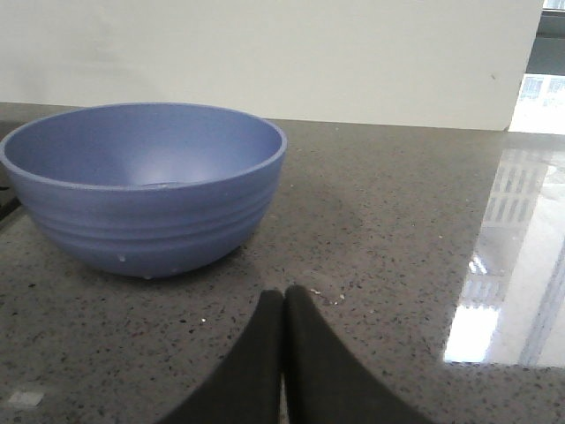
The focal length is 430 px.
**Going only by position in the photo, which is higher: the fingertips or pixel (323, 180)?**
pixel (323, 180)

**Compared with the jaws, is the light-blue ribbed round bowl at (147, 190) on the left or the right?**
left

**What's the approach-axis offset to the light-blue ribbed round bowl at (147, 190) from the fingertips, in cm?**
around 7.1 centimetres

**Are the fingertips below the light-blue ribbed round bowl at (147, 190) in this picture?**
yes

